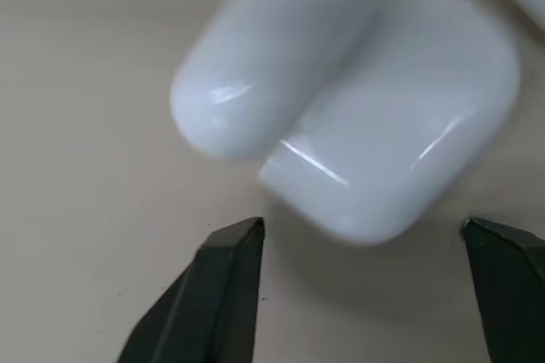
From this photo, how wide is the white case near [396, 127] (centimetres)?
2.6
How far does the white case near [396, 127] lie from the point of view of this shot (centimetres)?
7.6
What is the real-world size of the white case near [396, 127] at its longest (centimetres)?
4.6
